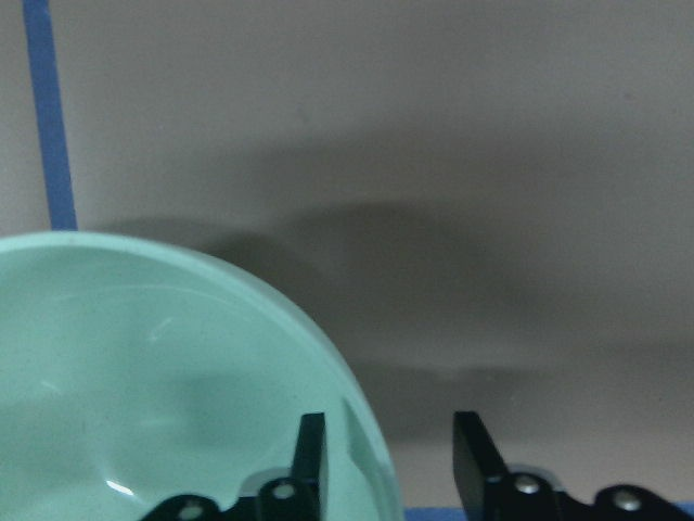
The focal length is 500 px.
How far away from the viewer does the green bowl located at column 163, row 369 sit, in centimetres? Digits only.
Answer:
17.6
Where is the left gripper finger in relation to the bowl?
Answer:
The left gripper finger is over the inside of the bowl, near its rim.
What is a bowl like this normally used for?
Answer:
Holding or serving food
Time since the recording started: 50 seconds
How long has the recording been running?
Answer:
50 seconds
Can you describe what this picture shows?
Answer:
A pale green bowl sits on a plain greyish surface marked with blue strips, with two black gripper fingers at the bottom edge on either side of the bowl's rim.
